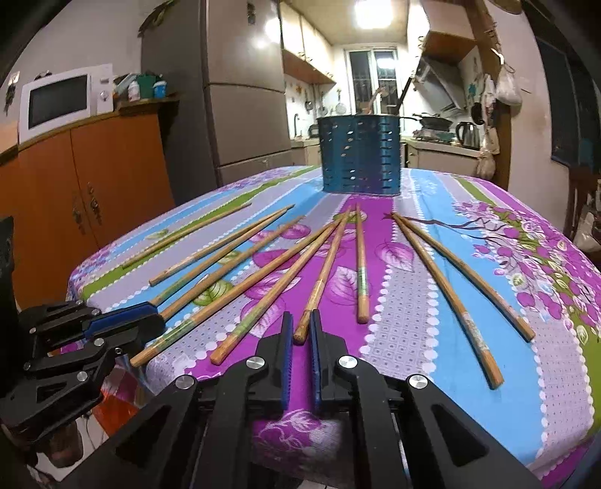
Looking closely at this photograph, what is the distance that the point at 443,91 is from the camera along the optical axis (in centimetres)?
144.6

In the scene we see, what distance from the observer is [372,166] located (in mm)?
349

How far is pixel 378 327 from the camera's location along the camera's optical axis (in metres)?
0.125

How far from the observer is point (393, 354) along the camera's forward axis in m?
0.106

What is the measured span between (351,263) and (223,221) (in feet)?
0.694

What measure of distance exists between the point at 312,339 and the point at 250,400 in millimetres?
45

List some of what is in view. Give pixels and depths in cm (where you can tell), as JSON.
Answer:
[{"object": "microwave", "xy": [60, 100]}, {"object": "fridge", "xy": [240, 83], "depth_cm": 75.8}]

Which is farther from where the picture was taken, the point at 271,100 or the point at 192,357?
the point at 271,100

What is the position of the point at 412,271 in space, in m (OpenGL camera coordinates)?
(0.089, -0.012, -0.169)

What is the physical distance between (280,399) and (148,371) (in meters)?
0.097

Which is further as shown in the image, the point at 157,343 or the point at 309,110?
the point at 309,110

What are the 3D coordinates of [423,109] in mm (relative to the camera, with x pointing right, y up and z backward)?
(1683, 2003, -2351)

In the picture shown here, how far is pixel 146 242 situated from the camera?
29.3 cm

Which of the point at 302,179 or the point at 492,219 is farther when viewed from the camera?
the point at 302,179

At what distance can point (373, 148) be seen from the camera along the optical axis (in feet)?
1.097

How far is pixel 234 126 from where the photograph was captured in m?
0.809

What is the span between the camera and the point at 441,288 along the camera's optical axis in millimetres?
145

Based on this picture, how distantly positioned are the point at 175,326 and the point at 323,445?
12.1 cm
